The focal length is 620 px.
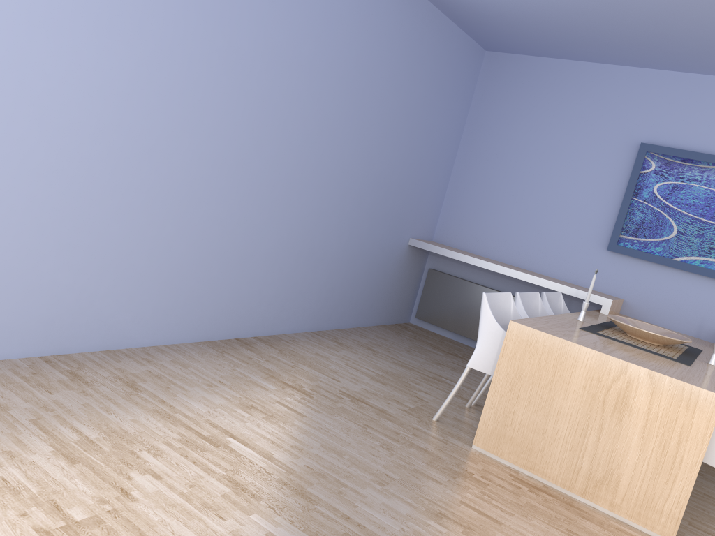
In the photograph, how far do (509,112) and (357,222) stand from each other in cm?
191

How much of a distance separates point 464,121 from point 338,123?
6.40 ft

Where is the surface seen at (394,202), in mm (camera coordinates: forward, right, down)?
(5270, 318, -556)

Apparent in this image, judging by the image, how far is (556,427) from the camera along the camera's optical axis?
3.06m

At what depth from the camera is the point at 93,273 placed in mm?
3109

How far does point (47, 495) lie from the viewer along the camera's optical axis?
196cm

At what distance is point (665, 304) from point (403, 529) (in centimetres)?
352

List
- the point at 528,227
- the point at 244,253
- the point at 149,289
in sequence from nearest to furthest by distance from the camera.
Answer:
the point at 149,289
the point at 244,253
the point at 528,227

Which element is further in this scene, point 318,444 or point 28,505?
point 318,444

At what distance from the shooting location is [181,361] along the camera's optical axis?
11.3 ft

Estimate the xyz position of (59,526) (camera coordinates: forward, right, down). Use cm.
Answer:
(183, -88, 76)

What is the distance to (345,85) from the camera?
4.28m

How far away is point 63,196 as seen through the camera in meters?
2.86

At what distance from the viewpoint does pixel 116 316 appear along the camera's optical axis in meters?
3.30

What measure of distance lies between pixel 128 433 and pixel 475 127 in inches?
173

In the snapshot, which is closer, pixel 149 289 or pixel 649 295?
pixel 149 289

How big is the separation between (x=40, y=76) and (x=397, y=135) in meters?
2.92

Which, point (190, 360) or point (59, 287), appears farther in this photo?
point (190, 360)

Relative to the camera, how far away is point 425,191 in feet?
18.5

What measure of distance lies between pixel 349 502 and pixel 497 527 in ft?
2.06

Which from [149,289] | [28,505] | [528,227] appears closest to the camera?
[28,505]

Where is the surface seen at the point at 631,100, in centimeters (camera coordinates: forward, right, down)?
(510, 226, -138)

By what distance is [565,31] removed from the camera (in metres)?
4.66
